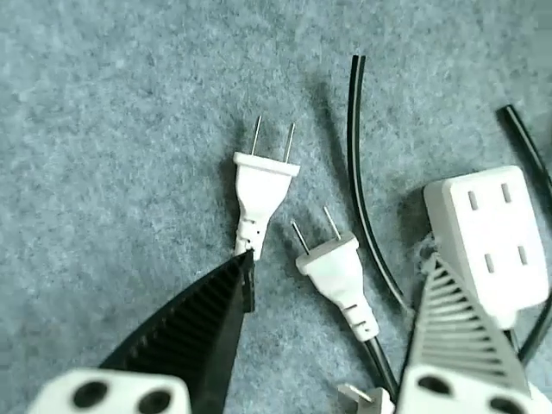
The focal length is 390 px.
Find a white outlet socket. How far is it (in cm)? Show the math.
Position in the image: (490, 239)
Edges: (471, 173), (510, 329)
Span in the image = √((510 − 471)² + (329 − 173)²) = 161 px
True span ≈ 5.5 cm
Distance = focal length × true span ÷ span in the image = 390 × 5.5 ÷ 161 = 13.3 cm
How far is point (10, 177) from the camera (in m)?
0.15
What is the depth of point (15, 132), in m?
0.14
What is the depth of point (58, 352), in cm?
15.1
